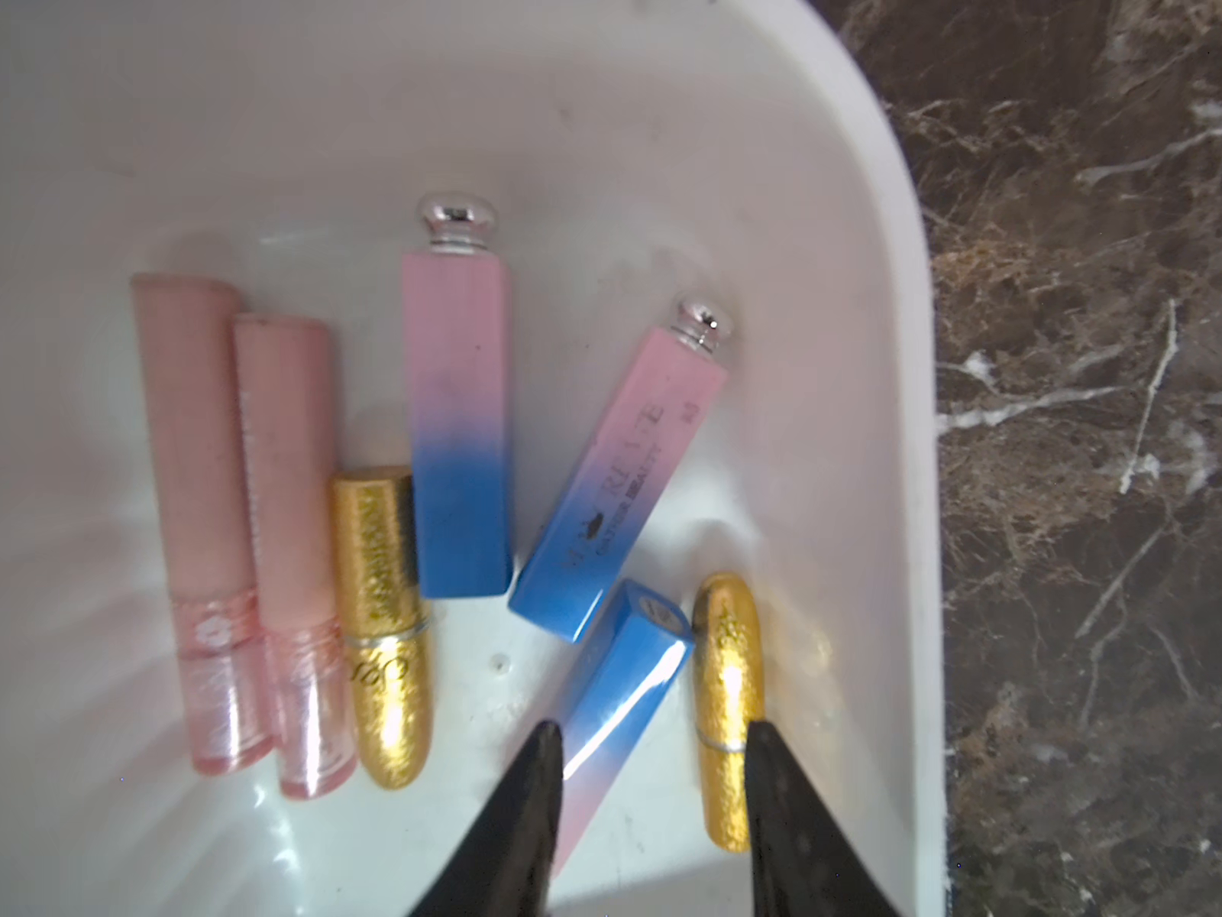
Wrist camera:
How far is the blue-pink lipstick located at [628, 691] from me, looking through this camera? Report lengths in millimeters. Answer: Maybe 124 mm.
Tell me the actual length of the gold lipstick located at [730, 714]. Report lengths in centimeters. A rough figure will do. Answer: around 7 cm
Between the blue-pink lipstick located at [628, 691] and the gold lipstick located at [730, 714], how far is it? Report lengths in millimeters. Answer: It's about 28 mm.
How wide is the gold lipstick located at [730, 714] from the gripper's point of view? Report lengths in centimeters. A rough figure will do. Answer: I'd estimate 2 cm.
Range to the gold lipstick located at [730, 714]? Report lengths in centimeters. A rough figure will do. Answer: Estimated at 13 cm.
